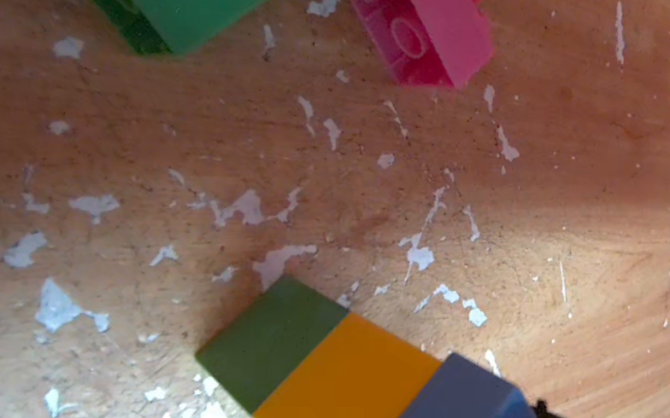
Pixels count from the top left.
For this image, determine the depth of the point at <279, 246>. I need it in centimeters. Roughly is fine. 18 centimeters.
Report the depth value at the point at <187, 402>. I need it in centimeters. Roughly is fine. 18 centimeters.
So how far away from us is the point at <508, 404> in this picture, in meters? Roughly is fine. 0.11 meters.
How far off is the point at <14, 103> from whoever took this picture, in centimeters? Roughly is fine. 15 centimeters.
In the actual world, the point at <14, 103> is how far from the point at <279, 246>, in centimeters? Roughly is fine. 7 centimeters.
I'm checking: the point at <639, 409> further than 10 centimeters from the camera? Yes.
